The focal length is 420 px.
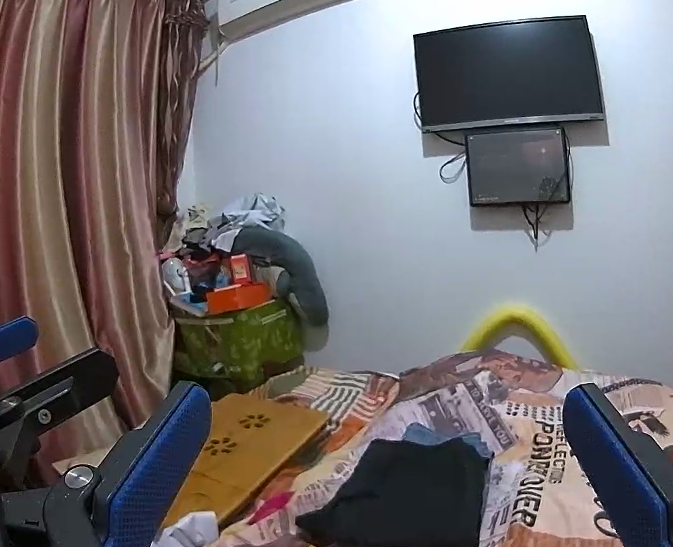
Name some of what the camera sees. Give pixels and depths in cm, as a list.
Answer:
- wooden lap desk (244, 451): 86.5 cm

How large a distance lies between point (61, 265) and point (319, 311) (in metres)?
1.177

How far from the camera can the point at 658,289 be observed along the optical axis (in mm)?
1292

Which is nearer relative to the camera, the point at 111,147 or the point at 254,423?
the point at 254,423

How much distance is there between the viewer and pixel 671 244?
124.0cm

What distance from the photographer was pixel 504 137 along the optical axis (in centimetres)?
144.2

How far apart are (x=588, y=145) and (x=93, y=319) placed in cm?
215.0

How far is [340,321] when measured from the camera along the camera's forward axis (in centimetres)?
198.9

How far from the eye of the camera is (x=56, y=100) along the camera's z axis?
140.7 centimetres

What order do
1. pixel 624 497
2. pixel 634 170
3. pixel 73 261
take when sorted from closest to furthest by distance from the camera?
pixel 624 497, pixel 634 170, pixel 73 261

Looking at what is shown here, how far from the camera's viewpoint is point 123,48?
171.8 centimetres

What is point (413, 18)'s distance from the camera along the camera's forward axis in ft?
5.193

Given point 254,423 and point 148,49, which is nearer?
point 254,423

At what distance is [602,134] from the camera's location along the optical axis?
4.305 ft

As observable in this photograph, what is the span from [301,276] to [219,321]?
421 millimetres

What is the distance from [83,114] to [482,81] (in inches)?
67.84

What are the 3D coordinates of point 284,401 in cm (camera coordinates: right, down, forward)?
(-15.5, 37.2, 118.7)

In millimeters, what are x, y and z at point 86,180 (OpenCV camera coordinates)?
(-1117, -401, 1598)
